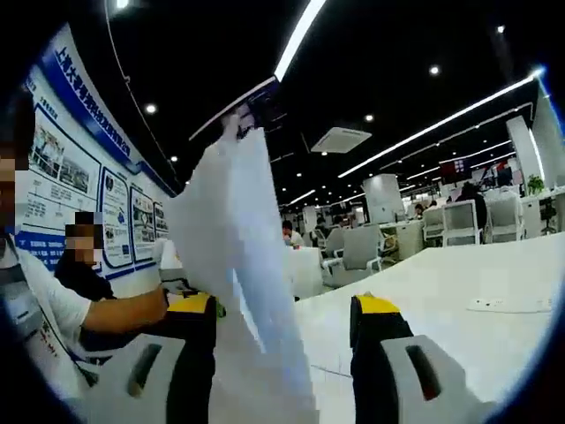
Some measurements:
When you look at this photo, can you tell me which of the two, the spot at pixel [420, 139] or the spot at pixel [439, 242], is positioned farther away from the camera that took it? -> The spot at pixel [420, 139].
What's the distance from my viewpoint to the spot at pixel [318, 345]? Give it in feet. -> 1.0 ft.
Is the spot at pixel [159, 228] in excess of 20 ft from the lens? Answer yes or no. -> No.
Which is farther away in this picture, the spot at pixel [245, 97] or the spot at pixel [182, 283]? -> The spot at pixel [245, 97].
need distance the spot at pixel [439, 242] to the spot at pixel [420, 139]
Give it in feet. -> 9.6 ft.
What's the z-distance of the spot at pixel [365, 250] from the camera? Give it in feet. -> 6.2 ft.
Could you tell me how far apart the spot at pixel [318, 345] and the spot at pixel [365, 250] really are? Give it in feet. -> 5.9 ft.
